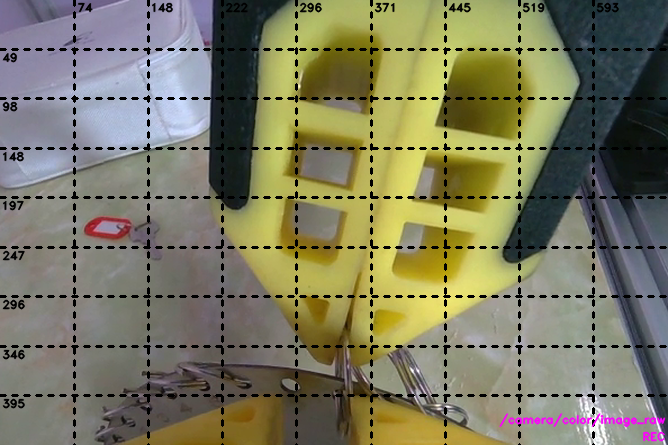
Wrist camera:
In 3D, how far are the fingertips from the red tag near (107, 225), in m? Approximately 0.344 m.
